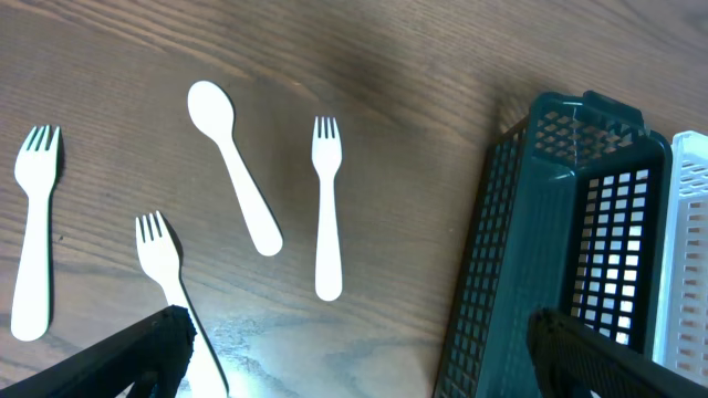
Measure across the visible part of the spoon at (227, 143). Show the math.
Physical size ≈ 16.0 cm
Edge pixels: (197, 82), (280, 249)
Apparent size = √((280 − 197)² + (249 − 82)²) = 186 px
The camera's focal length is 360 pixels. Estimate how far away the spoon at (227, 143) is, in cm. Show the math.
Distance = focal length × physical size / apparent size = 360 × 16.0 / 186 = 31.0 cm
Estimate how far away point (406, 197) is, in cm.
32.8
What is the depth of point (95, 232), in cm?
27.6
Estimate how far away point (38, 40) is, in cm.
28.8
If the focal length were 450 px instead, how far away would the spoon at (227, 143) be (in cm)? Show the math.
Distance = focal length × physical size / apparent size = 450 × 16.0 / 186 = 38.7 cm
